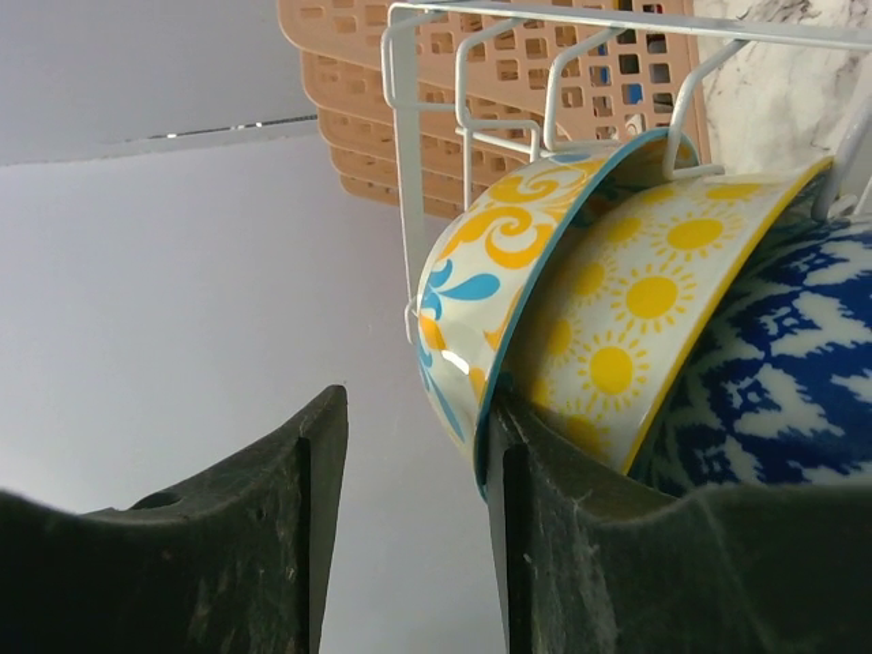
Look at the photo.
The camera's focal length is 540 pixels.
fingertips to the blue-patterned bowl near [767, 405] - 3.4 inches
